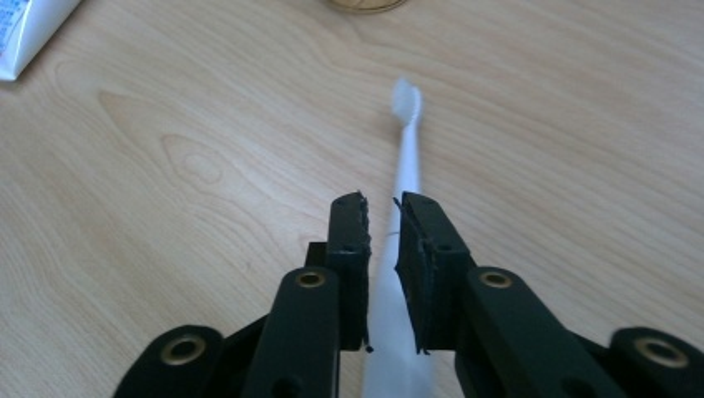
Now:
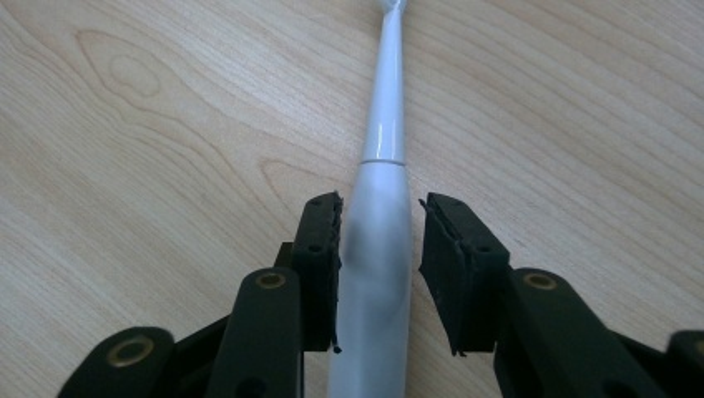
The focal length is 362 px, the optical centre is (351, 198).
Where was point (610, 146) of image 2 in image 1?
[595, 230]
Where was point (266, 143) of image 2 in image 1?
[305, 222]
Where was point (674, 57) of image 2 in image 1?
[633, 163]
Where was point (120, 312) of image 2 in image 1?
hidden
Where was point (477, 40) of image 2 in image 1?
[476, 148]
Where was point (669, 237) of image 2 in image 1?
[665, 310]
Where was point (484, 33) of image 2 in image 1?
[480, 143]
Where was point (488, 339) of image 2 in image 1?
on the gripper
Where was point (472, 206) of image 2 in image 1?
hidden
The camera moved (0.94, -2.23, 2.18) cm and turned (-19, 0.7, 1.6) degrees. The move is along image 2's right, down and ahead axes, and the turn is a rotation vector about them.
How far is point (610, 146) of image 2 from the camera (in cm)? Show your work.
In image 1: (595, 230)
Lens distortion: small
Without the rotation = (595, 230) rotated by (19, -0.7, -1.6) degrees = (595, 101)
Parallax in y = 101 - 146 = -45 px
Pixels from centre = 101 - 198 = -97 px
Depth = (focal length * move down - pixels from centre * move ahead) / parallax = (362 * (-2.23) - (-97) * 2.18) / (-45) = (-807.26 - (-211.46)) / (-45) = -595.8 / (-45) = 13.2 cm
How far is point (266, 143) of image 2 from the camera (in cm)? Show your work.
In image 1: (305, 222)
Lens distortion: small
Without the rotation = (305, 222) rotated by (19, -0.7, -1.6) degrees = (298, 101)
Parallax in y = 101 - 143 = -42 px
Pixels from centre = 101 - 198 = -97 px
Depth = (focal length * move down - pixels from centre * move ahead) / parallax = (362 * (-2.23) - (-97) * 2.18) / (-42) = (-807.26 - (-211.46)) / (-42) = -595.8 / (-42) = 14.2 cm
